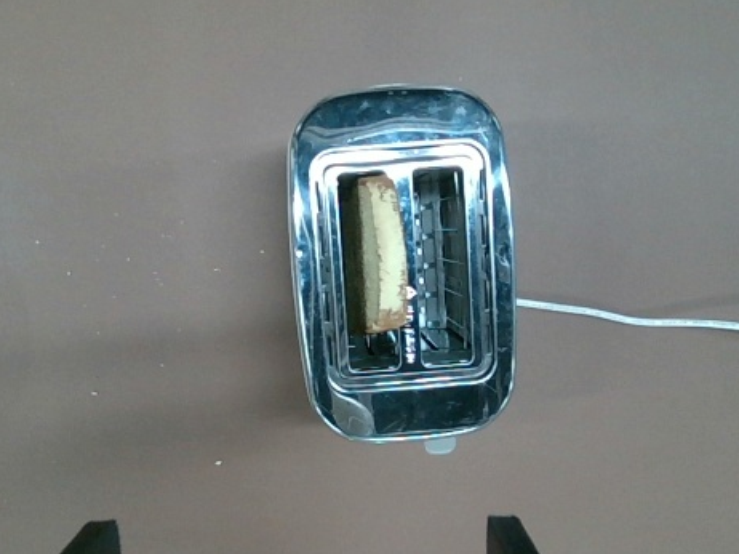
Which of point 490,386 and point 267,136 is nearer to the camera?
point 490,386

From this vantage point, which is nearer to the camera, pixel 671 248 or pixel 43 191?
pixel 43 191

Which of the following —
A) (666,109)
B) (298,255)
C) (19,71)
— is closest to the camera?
(298,255)

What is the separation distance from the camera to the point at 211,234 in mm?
597

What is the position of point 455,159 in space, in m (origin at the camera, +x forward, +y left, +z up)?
(0.429, -0.058, 0.080)

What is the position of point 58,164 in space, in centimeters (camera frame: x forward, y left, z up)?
(58.3, 29.8, 10.8)

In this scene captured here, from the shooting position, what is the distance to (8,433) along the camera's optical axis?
600 mm

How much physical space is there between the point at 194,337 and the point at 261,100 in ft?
0.780

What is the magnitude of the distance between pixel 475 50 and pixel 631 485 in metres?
0.467

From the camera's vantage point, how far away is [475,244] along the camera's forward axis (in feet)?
1.437

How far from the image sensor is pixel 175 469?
611mm

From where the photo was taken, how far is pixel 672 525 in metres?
0.648

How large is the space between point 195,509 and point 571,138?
1.729 ft

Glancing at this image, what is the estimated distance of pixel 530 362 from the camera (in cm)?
62.6

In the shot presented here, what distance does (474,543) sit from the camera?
2.090ft

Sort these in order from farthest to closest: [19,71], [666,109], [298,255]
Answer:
1. [666,109]
2. [19,71]
3. [298,255]

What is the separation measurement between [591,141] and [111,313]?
49.7 centimetres

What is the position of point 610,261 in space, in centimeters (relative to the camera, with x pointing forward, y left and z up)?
(62.4, -23.8, 1.5)

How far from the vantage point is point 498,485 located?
634mm

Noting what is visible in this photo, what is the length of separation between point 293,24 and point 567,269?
354mm

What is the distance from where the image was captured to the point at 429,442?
0.513 m

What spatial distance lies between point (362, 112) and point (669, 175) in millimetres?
360
